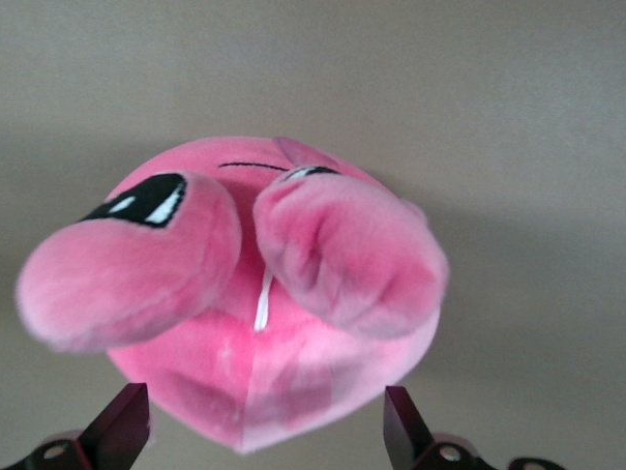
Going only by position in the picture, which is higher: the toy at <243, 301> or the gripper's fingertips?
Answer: the toy at <243, 301>
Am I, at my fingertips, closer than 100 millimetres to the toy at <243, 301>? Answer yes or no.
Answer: yes
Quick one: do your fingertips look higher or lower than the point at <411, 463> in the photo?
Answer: higher
